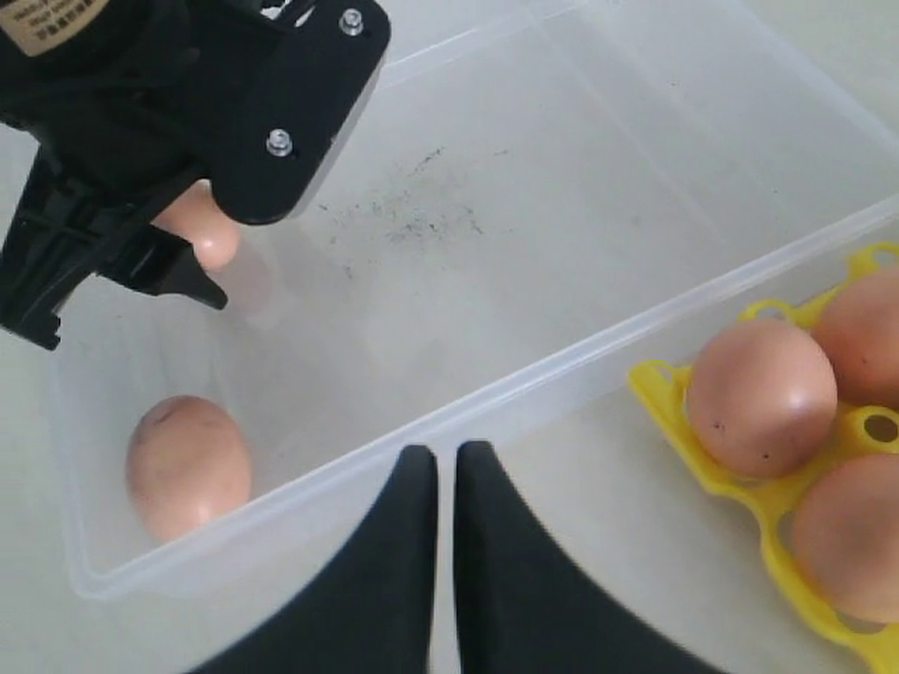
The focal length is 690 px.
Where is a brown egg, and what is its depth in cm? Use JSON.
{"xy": [763, 386], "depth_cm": 21.1}
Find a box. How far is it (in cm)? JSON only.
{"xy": [559, 164], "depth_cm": 35.8}
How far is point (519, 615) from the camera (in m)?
0.070
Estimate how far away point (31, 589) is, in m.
0.274
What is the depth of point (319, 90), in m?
0.178
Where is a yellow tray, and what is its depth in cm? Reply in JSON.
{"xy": [865, 428], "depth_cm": 21.9}
